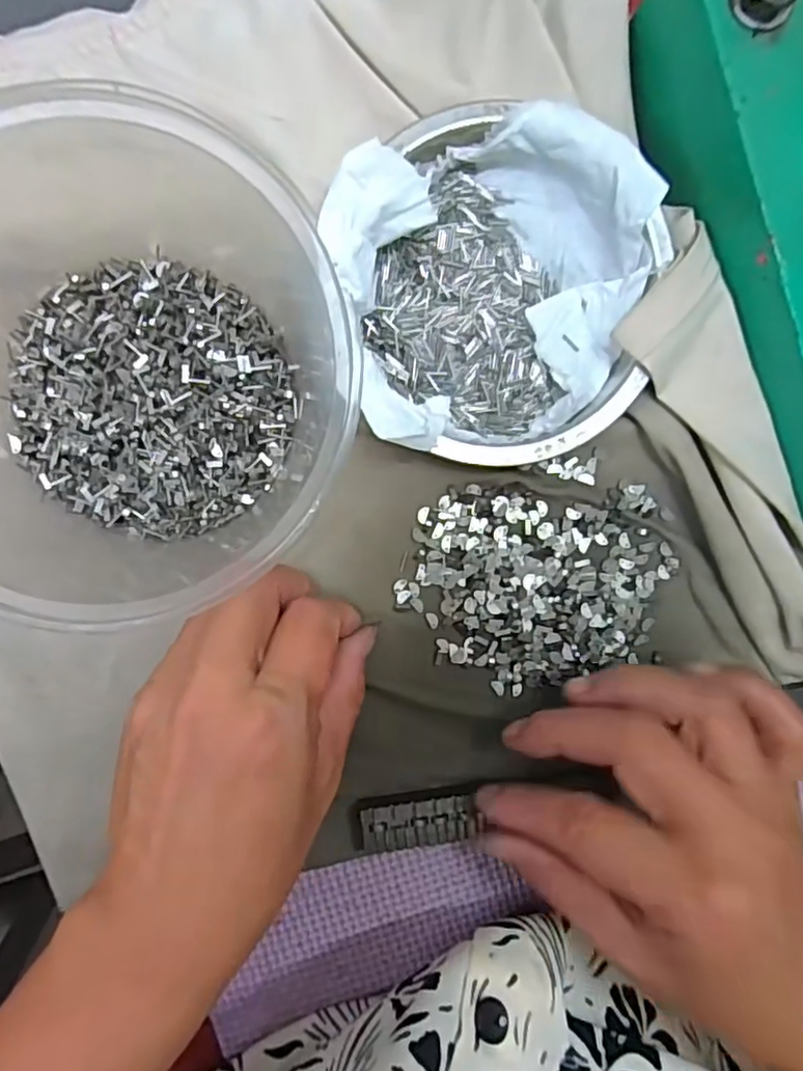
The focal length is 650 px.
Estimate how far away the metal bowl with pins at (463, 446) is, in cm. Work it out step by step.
Edges: (495, 100), (495, 468)
Actual span ≈ 13.1 cm
Span in the image = 468 - 100 = 368 px
Depth = focal length × actual span / span in the image = 650 × 13.1 / 368 = 23.1 cm
